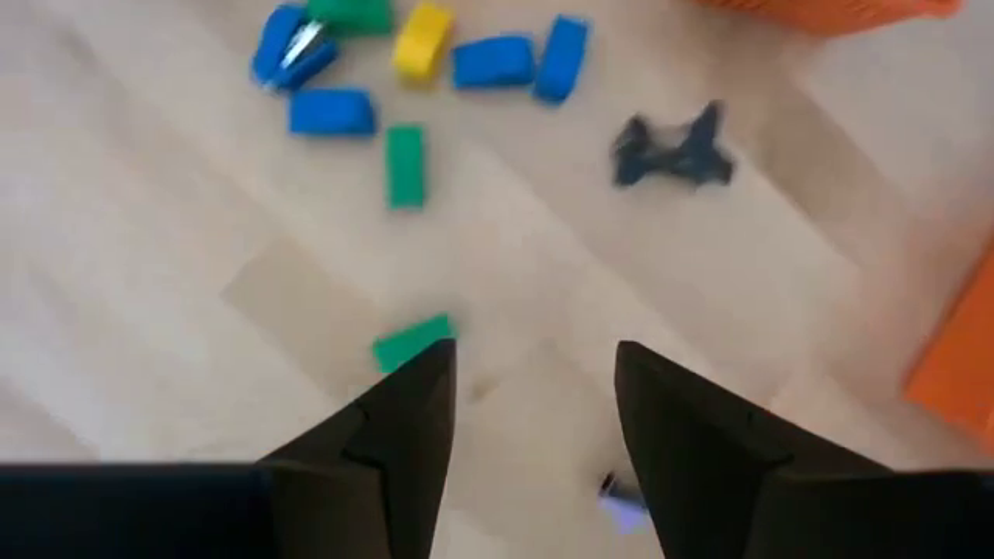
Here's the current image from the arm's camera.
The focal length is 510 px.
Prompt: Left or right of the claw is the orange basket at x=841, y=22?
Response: right

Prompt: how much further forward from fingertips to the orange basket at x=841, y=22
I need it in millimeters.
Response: 174 mm

